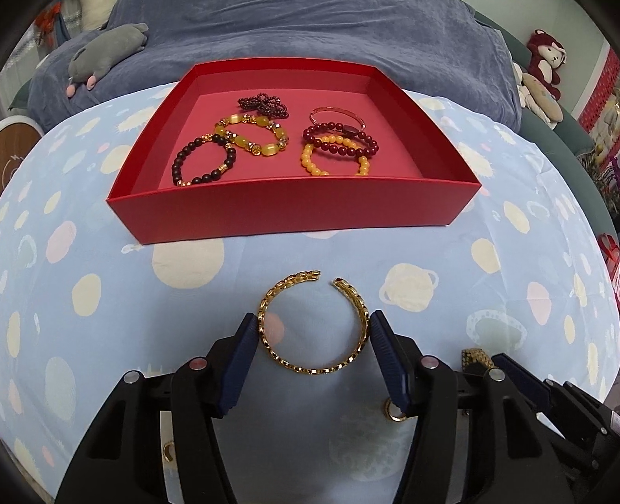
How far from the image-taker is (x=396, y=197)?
0.447 ft

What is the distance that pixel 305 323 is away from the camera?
12.9 centimetres

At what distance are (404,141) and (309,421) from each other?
257mm

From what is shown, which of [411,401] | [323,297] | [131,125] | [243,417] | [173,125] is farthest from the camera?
[131,125]

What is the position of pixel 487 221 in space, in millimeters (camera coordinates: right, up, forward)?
(172, 30, 188)

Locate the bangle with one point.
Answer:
[314,326]

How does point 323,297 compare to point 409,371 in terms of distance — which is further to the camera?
point 323,297

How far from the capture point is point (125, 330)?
11.2cm

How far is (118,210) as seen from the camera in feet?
0.347

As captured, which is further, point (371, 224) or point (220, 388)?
point (371, 224)

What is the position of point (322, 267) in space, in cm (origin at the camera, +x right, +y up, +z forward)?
(0.8, -1.0, 14.7)

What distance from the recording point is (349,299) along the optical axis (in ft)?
0.455

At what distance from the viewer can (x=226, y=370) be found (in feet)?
0.231

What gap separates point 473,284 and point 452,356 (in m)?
0.060

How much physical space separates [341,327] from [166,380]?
9.3 cm

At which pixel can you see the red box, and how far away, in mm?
(292, 212), 136 mm

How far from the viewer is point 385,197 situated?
135mm

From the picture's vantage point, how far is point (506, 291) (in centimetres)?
15.1

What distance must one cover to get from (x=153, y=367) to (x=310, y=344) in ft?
0.301
